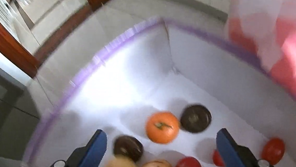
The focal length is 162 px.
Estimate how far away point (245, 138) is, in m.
0.20
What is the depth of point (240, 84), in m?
0.16
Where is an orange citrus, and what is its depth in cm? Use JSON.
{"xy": [162, 130], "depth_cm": 19.2}
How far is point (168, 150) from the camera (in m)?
0.21
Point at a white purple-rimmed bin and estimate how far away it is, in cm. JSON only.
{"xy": [121, 40], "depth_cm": 16.5}
